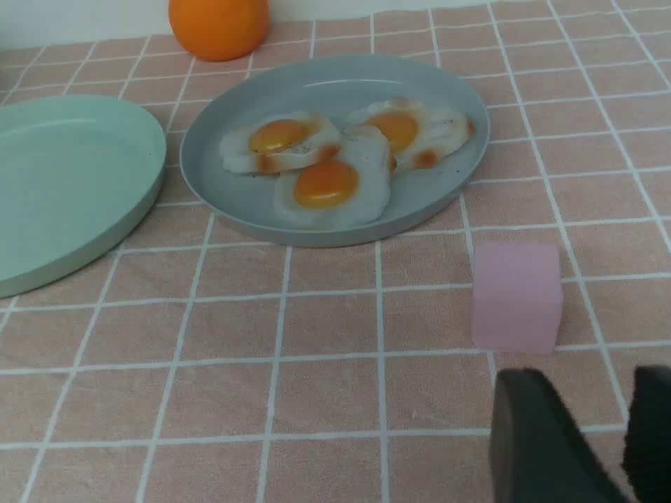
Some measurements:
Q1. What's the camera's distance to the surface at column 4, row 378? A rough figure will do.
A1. ~30 centimeters.

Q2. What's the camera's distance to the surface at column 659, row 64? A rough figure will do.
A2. ~46 centimeters.

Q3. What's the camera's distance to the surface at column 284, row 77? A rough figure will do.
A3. ~47 centimeters.

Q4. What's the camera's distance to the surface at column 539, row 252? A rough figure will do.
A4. ~29 centimeters.

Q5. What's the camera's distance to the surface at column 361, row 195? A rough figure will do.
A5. ~36 centimeters.

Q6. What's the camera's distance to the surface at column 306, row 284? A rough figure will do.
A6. ~33 centimeters.

